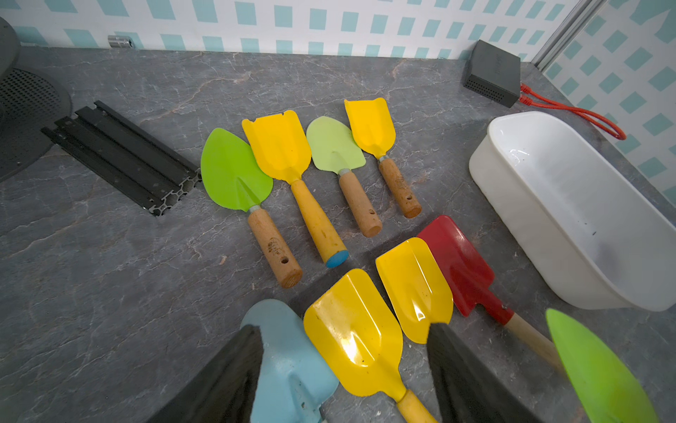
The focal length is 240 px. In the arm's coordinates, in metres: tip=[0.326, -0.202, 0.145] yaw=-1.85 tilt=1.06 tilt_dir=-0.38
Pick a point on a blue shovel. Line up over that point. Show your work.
Blue shovel: at (296, 379)
Where the gripper would land: (315, 354)
Offset right in the picture ≈ -0.013 m
Offset up in the picture ≈ -0.016 m
Picture right, in the arm's axes = (cos(yaw), sin(yaw)) = (cos(-1.85), sin(-1.85)) = (-0.276, -0.961)
Picture up, in the arm's axes = (-sin(yaw), cos(yaw)) = (0.961, -0.276)
Move = offset right × picture right + offset up × picture up = -0.013 × (-0.276, -0.961) + (-0.016) × (0.961, -0.276) = (-0.012, 0.017) m
Goal = tip + move = (0.326, -0.202) + (-0.012, 0.017) = (0.314, -0.185) m
Distance to move = √((-0.012)² + 0.017²) = 0.021 m
Lined up before moving (within 0.02 m)? 0.021 ≥ 0.02, so no
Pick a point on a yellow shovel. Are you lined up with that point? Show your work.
Yellow shovel: at (353, 331)
Where the gripper would land: (315, 354)
Offset right in the picture ≈ 0.033 m
Offset up in the picture ≈ 0.018 m
Picture right, in the arm's axes = (cos(yaw), sin(yaw)) = (cos(-1.85), sin(-1.85)) = (-0.276, -0.961)
Picture up, in the arm's axes = (-sin(yaw), cos(yaw)) = (0.961, -0.276)
Move = offset right × picture right + offset up × picture up = 0.033 × (-0.276, -0.961) + 0.018 × (0.961, -0.276) = (0.008, -0.037) m
Goal = tip + move = (0.326, -0.202) + (0.008, -0.037) = (0.334, -0.239) m
Distance to move = √(0.008² + (-0.037)²) = 0.038 m
Lined up (within 0.02 m)? 0.038 ≥ 0.02, so no
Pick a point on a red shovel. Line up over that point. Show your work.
Red shovel: at (468, 274)
Where the gripper would land: (315, 354)
Offset right in the picture ≈ 0.168 m
Offset up in the picture ≈ 0.074 m
Picture right, in the arm's axes = (cos(yaw), sin(yaw)) = (cos(-1.85), sin(-1.85)) = (-0.276, -0.961)
Picture up, in the arm's axes = (-sin(yaw), cos(yaw)) = (0.961, -0.276)
Move = offset right × picture right + offset up × picture up = 0.168 × (-0.276, -0.961) + 0.074 × (0.961, -0.276) = (0.025, -0.182) m
Goal = tip + move = (0.326, -0.202) + (0.025, -0.182) = (0.351, -0.384) m
Distance to move = √(0.025² + (-0.182)²) = 0.184 m
Lined up before moving (within 0.02 m)? 0.184 ≥ 0.02, so no
